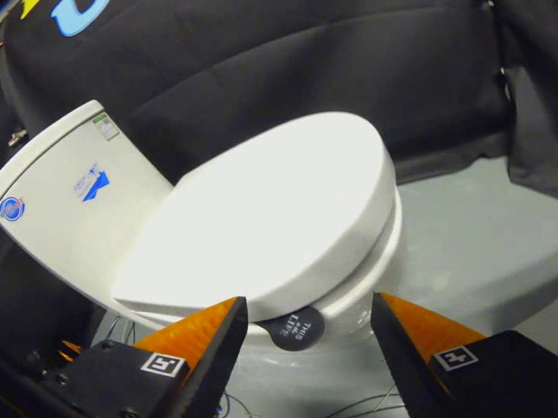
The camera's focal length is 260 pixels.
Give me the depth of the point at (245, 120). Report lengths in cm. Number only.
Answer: 75.0
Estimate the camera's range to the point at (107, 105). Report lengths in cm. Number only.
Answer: 69.7
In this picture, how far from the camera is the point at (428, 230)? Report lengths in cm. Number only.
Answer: 63.6
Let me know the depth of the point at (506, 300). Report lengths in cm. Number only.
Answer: 36.2
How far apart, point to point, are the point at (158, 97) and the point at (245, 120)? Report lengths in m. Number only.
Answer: 0.313
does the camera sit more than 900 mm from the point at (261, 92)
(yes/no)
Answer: no
